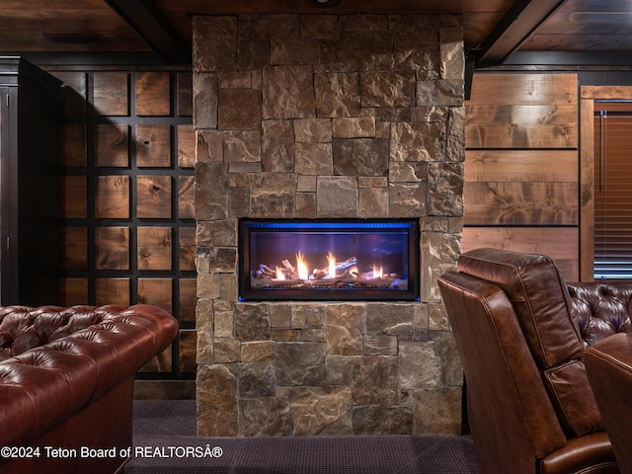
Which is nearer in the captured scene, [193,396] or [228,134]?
[228,134]

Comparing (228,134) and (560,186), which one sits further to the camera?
(560,186)

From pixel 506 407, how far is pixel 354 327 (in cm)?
130

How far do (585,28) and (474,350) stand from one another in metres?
2.35

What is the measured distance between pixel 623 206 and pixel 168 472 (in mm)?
3320

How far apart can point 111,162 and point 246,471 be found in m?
2.21

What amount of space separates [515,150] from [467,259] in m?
1.85

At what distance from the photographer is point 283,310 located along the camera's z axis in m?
2.69

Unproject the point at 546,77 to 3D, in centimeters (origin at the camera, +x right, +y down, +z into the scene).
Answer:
(156, -108, 326)

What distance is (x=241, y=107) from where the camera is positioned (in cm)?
268

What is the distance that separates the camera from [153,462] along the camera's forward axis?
7.87 ft

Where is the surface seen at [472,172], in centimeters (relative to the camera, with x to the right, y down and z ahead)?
(106, -44, 327)

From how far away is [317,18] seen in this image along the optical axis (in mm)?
2672

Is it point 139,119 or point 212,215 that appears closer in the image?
point 212,215

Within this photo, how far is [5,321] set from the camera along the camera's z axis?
6.70ft

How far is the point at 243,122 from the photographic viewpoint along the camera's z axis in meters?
2.68

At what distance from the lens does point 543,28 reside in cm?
290

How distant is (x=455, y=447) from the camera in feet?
8.32

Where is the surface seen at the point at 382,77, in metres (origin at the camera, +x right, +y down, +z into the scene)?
(0.37, -0.89, 2.68)

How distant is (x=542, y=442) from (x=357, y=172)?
1.69 m

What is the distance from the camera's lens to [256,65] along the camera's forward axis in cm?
268
